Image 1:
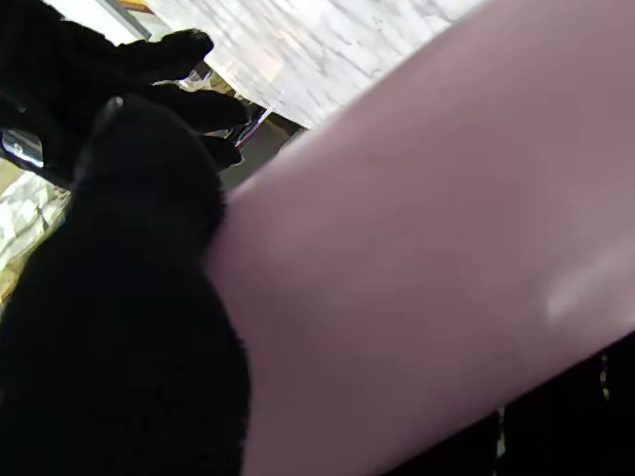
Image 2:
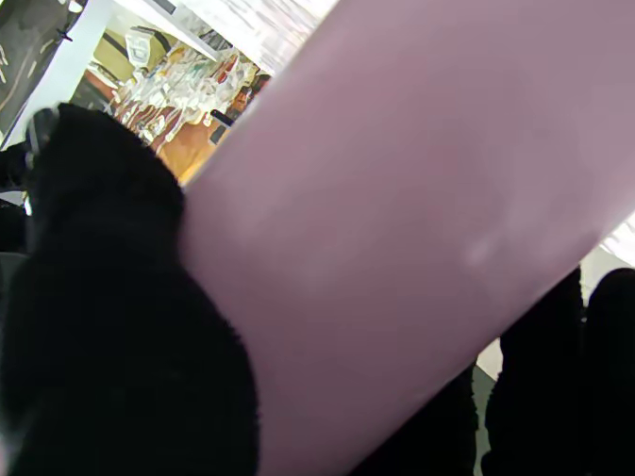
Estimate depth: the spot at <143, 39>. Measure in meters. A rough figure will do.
About 2.73 metres
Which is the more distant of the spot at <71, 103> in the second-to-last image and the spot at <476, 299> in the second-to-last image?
The spot at <71, 103> in the second-to-last image
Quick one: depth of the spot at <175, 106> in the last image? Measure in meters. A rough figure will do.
About 2.23 metres
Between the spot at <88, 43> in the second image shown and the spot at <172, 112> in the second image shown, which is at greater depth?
The spot at <88, 43> in the second image shown
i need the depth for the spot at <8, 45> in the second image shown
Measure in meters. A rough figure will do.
About 3.23 metres
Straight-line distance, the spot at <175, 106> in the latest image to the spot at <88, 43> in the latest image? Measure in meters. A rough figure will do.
About 0.97 metres
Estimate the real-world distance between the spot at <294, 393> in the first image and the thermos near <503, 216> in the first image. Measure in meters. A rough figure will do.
About 0.05 metres
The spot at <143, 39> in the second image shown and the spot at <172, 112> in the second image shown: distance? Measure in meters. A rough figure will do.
About 0.70 metres
